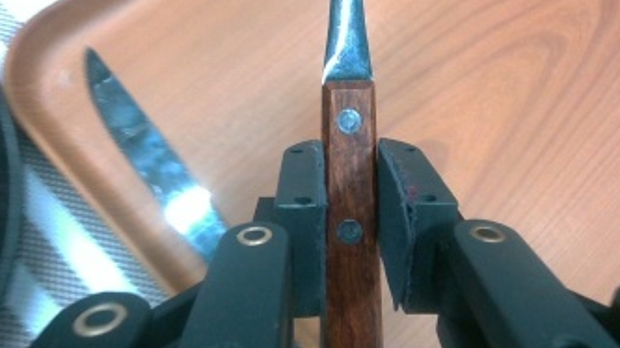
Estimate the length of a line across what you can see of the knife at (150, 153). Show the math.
Physical size ~ 1.8 cm
Endpoints: (135, 166), (165, 141)
Size in the image = sqrt((165 - 135)**2 + (166 - 141)**2) = 39 px
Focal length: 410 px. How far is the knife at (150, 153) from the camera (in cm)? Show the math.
Depth = focal length * physical size / size in the image = 410 * 1.8 / 39 = 18.9 cm
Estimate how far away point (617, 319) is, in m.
0.065
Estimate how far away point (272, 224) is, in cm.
8.3
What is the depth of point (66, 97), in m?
0.188
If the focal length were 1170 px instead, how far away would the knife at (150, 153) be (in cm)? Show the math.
Depth = focal length * physical size / size in the image = 1170 * 1.8 / 39 = 54.0 cm
